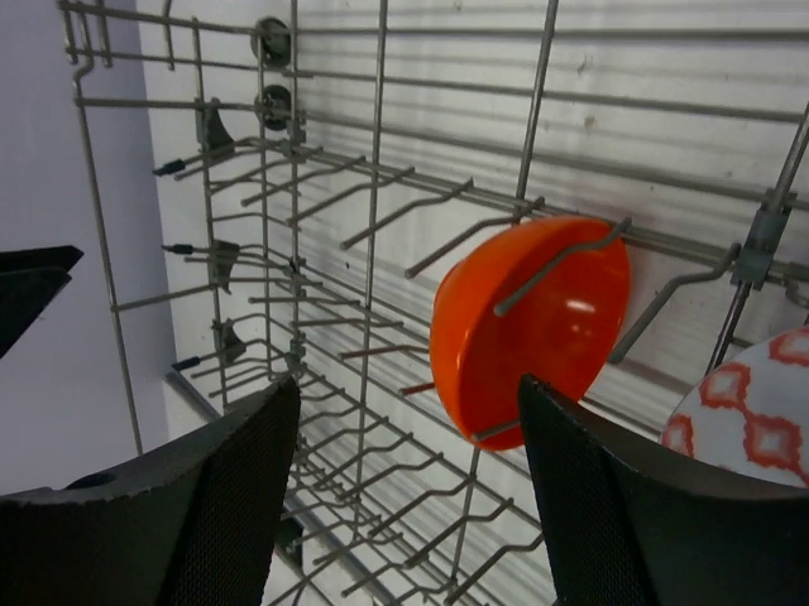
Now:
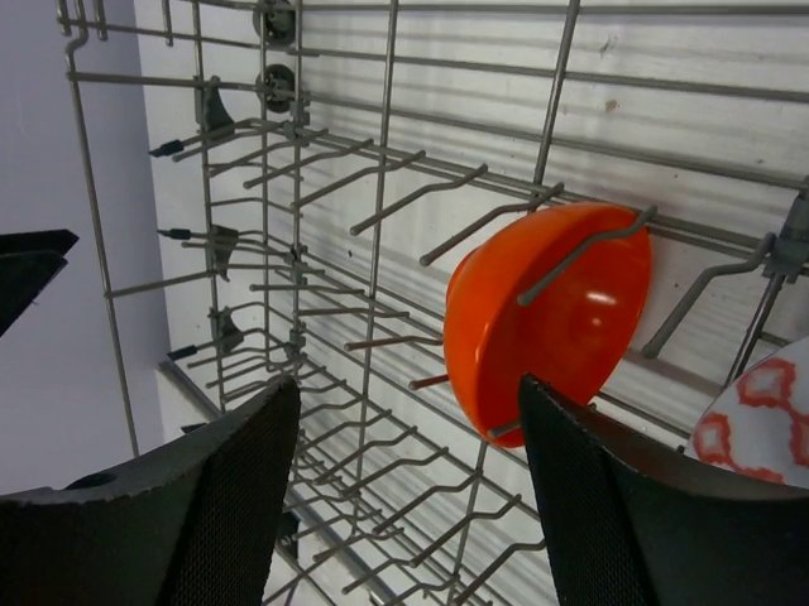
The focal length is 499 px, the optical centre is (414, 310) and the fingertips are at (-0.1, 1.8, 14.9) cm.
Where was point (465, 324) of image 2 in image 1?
[449, 333]
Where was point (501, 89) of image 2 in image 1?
[486, 107]
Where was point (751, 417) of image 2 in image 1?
[711, 418]
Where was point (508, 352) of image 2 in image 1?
[494, 357]
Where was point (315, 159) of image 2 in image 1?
[311, 176]
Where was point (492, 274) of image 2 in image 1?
[473, 284]
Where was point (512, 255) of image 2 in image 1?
[492, 266]
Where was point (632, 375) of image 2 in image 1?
[615, 379]
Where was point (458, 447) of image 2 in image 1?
[452, 452]
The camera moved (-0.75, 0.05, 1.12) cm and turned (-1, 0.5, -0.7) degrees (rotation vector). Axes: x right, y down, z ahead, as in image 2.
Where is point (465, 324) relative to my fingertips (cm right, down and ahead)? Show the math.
Same point in image 1: (449, 333)
Lens distortion: small
Corrected for the turn = (449, 333) rotated by (1, -0.5, 0.7) degrees = (444, 325)
Parallax in x = 444 − 465 = -21 px
Pixels from centre = 444 − 414 = 30 px
Depth = (focal length × move right − pixels from centre × move ahead) / parallax = (499 × (-0.75) − 30 × 1.12) / (-21) = (-374.25 − 33.6) / (-21) = -407.85 / (-21) = 19.4 cm
Right of the camera = (x − centre x) × depth / focal length = (465 − 414) × 19.4 / 499 = 2.0 cm
Down from the camera = (y − centre y) × depth / focal length = (324 − 310) × 19.4 / 499 = 0.5 cm
From the fingertips = (right, down, depth) − fingertips = (2.0, 0.5, 19.4) − (-0.1, 1.8, 14.9) = (2.1, -1.3, 4.5) cm
Between the fingers? no
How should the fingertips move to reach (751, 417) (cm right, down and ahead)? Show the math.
Same point in image 1: (711, 418)
Lens distortion: small
Corrected for the turn = (711, 418) rotated by (1, -0.5, 0.7) degrees = (703, 412)
Parallax in x = 703 − 751 = -48 px
Pixels from centre = 703 − 414 = 289 px
Depth = (focal length × move right − pixels from centre × move ahead) / parallax = (499 × (-0.75) − 289 × 1.12) / (-48) = (-374.25 − 323.68) / (-48) = -697.93 / (-48) = 14.5 cm
Right of the camera = (x − centre x) × depth / focal length = (751 − 414) × 14.5 / 499 = 9.8 cm
Down from the camera = (y − centre y) × depth / focal length = (417 − 310) × 14.5 / 499 = 3.1 cm
From the fingertips = (right, down, depth) − fingertips = (9.8, 3.1, 14.5) − (-0.1, 1.8, 14.9) = (9.9, 1.3, -0.4) cm
Between the fingers? no
